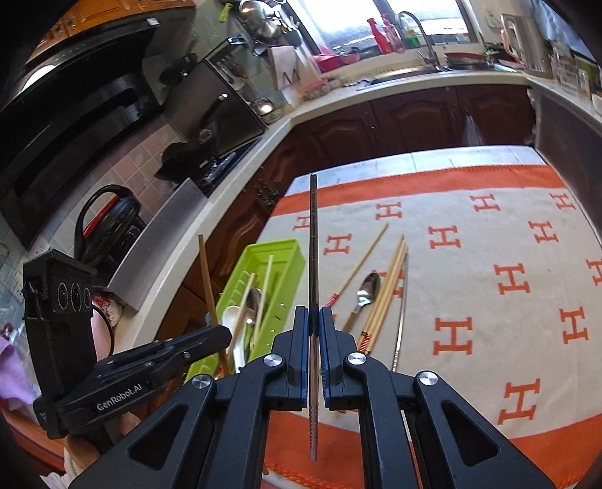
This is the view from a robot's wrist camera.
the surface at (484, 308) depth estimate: 21.2 centimetres
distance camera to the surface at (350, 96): 75.0 centimetres
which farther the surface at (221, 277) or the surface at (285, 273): The surface at (221, 277)
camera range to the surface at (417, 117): 73.4 centimetres
